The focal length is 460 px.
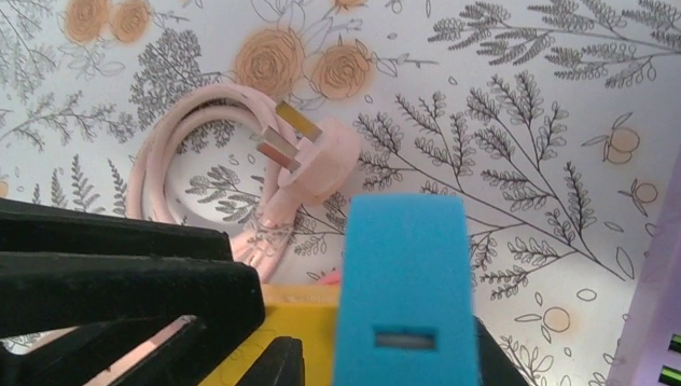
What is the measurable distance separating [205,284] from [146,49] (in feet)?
0.707

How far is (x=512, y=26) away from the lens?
18.8cm

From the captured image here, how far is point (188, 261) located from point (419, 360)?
65 mm

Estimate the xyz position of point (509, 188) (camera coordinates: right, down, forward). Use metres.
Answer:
(0.066, -0.002, 0.181)

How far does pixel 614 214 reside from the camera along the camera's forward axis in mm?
166

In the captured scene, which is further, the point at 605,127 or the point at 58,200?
the point at 58,200

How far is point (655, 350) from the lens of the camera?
5.18 inches

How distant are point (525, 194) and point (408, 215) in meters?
0.129

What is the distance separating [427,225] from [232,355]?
74 mm

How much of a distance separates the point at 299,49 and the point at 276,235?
0.092 metres

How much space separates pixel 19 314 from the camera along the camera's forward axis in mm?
75

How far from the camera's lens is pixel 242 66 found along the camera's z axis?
0.239 m

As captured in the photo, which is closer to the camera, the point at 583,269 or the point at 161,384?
the point at 161,384

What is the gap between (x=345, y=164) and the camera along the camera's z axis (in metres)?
0.191

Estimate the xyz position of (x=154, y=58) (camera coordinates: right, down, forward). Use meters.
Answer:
(-0.106, -0.076, 0.264)

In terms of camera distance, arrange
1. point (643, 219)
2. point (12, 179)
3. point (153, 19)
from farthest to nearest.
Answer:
point (12, 179), point (153, 19), point (643, 219)

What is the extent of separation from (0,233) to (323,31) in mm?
164

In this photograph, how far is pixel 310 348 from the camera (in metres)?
0.115

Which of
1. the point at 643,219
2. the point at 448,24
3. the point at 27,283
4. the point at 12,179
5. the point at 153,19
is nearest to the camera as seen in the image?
the point at 27,283

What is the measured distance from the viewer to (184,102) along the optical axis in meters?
0.240

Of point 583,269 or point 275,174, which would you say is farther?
point 275,174

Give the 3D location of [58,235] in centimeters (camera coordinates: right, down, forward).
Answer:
(-6.4, 1.0, 10.4)

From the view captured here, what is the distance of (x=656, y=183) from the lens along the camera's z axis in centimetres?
16.2
